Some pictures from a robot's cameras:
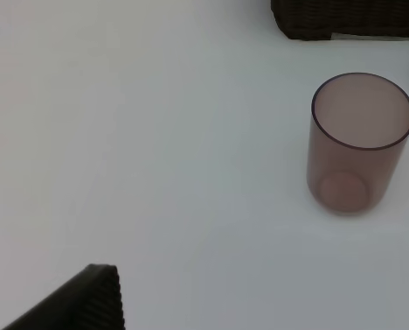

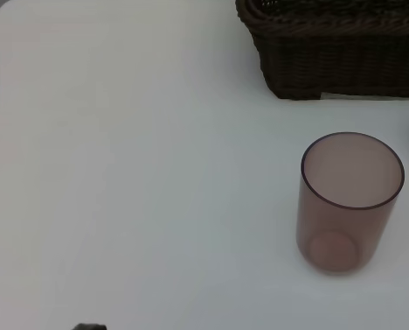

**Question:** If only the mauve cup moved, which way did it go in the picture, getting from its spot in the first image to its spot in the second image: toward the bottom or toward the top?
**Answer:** toward the bottom

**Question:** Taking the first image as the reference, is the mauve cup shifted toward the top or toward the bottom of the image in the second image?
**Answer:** toward the bottom

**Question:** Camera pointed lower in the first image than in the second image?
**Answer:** yes

